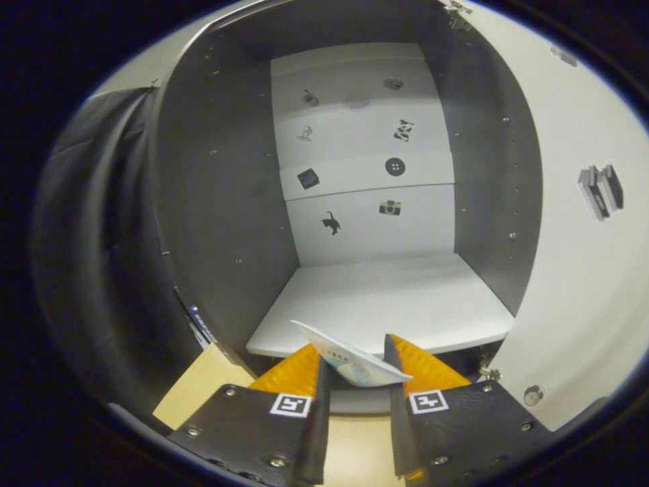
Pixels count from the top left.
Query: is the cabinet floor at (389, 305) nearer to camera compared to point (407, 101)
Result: yes
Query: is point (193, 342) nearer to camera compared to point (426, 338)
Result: no
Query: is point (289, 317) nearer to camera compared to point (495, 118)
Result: no
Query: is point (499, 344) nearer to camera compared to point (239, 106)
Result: yes
